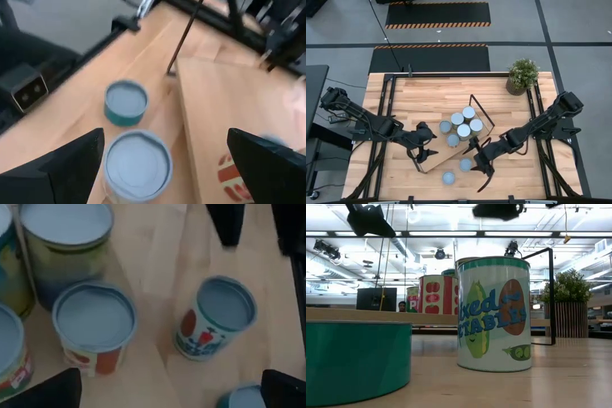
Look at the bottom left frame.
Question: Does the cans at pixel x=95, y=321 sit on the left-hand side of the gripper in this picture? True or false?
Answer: True

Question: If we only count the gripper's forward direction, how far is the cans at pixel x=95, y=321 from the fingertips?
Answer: 10.2 centimetres

